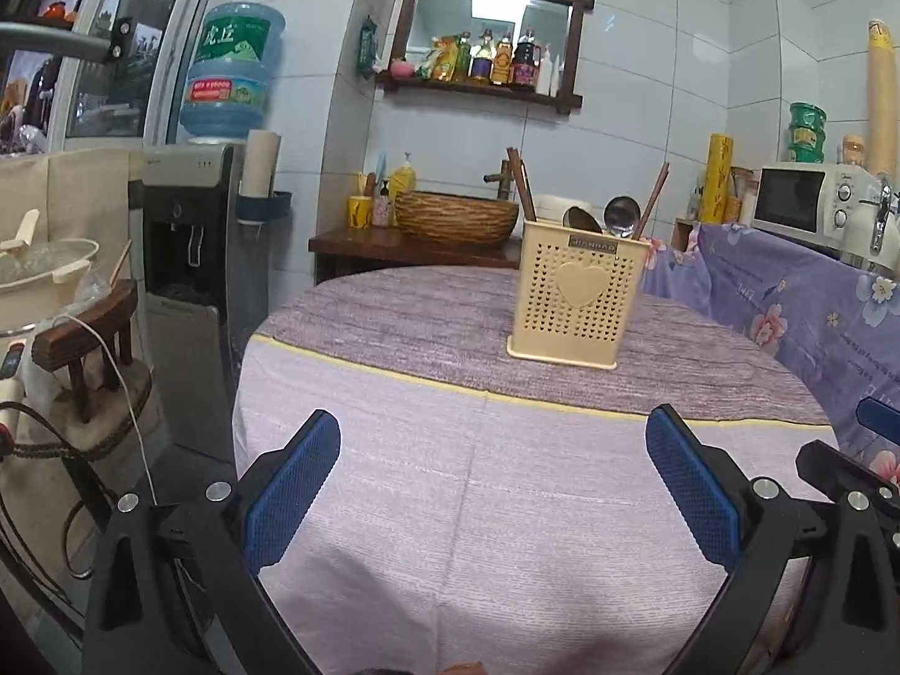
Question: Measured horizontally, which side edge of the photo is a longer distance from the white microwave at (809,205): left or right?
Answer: Left

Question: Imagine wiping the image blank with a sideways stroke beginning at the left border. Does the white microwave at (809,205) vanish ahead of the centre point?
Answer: No

